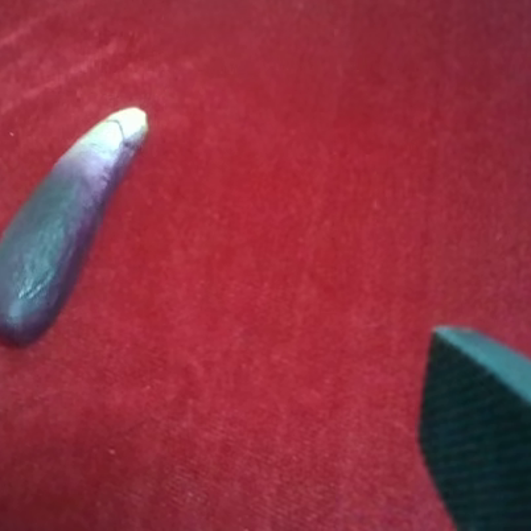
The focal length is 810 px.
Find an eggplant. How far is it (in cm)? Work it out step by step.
Pixel: (61, 227)
Opposite edges: (26, 199), (93, 235)
Size in pixels = sqrt((93 - 26)^2 + (235 - 199)^2) = 76 px
True size ≈ 4.0 cm
Distance = focal length * true size / size in pixels = 810 * 4.0 / 76 = 42.6 cm
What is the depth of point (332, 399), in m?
0.38
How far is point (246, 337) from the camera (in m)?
0.40
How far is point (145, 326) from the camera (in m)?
0.41
